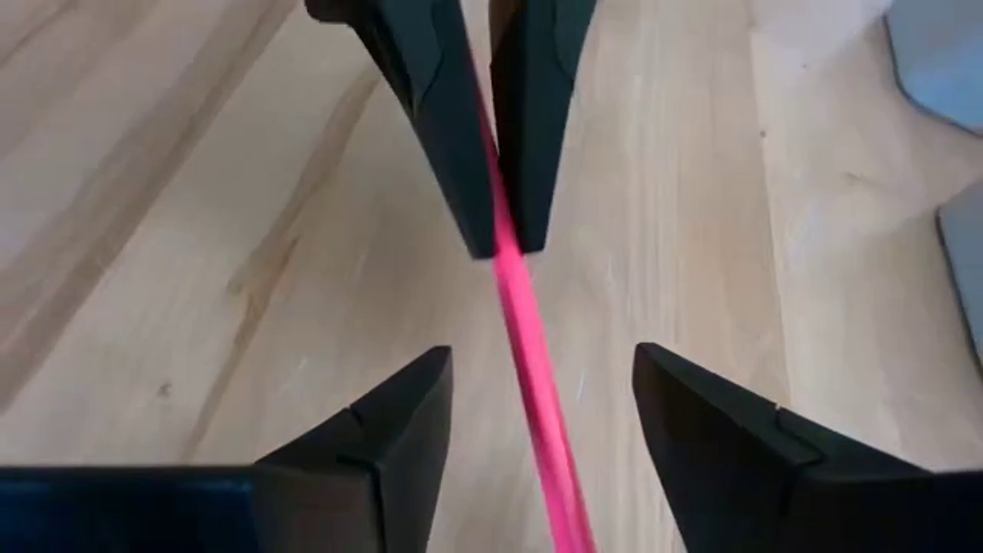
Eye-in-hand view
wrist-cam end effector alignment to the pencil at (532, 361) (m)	0.003 left; 0.008 up
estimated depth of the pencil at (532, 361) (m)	0.094
